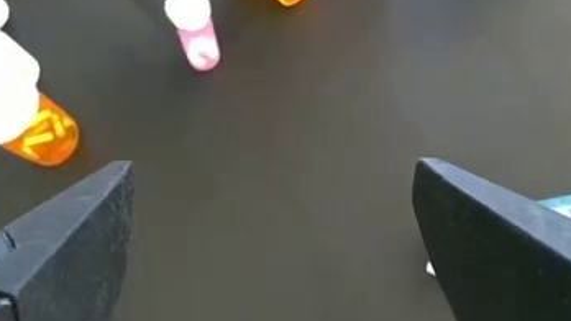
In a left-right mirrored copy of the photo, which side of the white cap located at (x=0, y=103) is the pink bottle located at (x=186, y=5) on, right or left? left
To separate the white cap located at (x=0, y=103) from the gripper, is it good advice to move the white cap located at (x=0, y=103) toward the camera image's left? yes
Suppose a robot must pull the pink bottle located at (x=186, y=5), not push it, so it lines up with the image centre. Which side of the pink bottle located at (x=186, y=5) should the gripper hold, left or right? right
